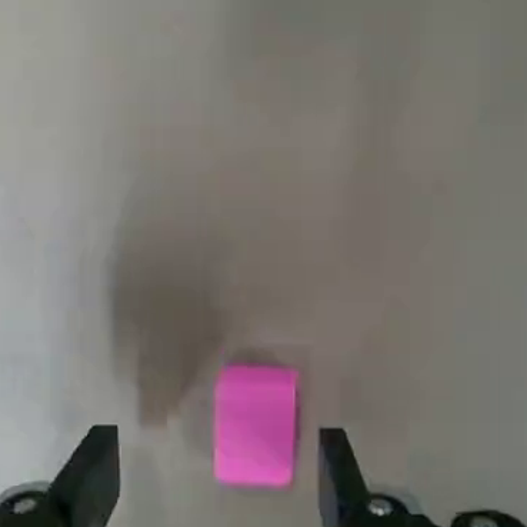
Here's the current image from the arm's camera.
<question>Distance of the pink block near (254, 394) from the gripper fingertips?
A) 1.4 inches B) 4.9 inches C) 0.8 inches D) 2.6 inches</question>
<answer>C</answer>
